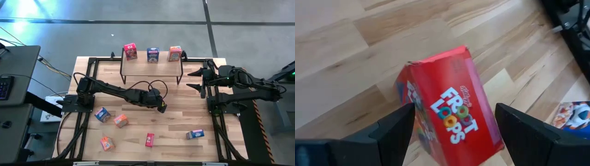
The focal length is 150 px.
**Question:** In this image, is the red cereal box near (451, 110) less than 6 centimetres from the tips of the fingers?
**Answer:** yes

